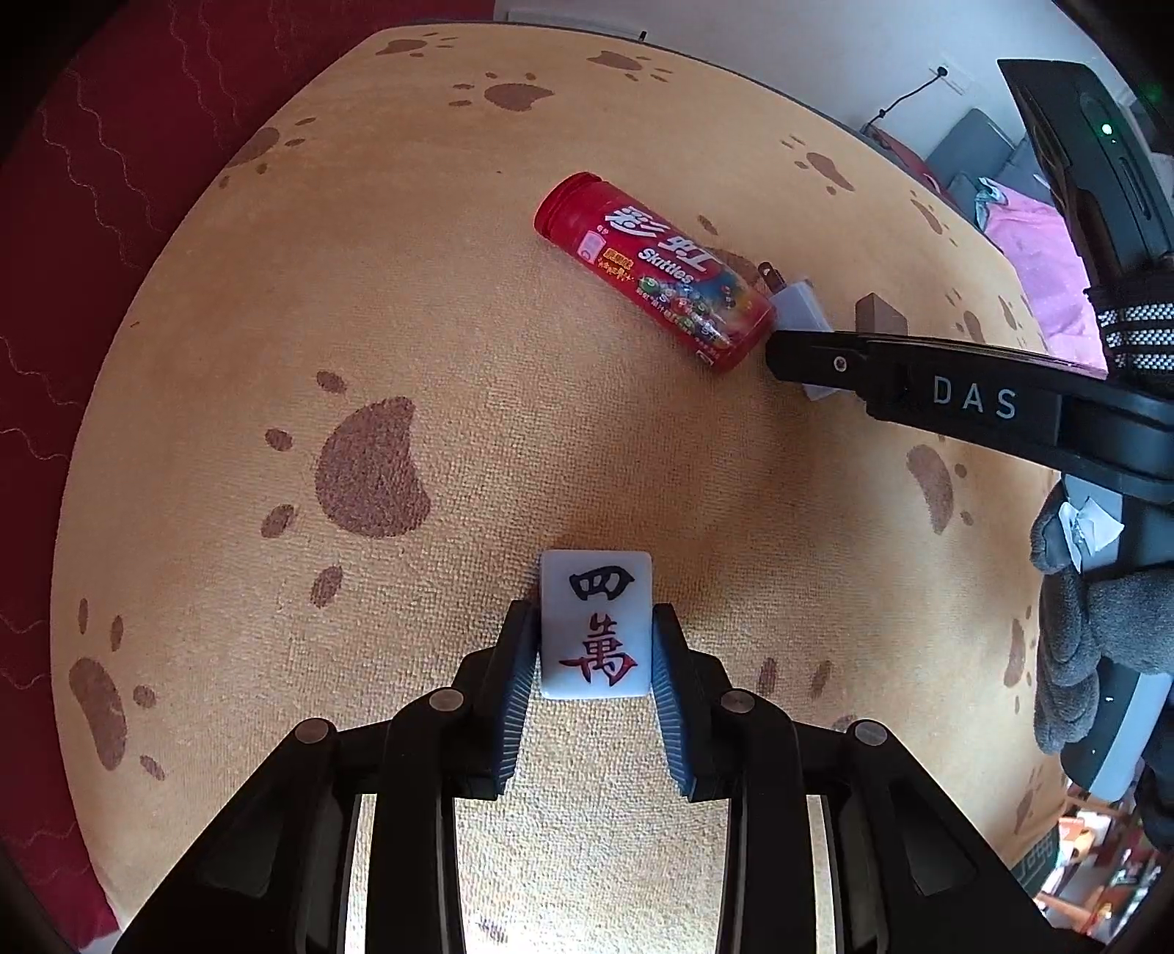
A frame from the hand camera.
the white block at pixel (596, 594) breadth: 1.1 in
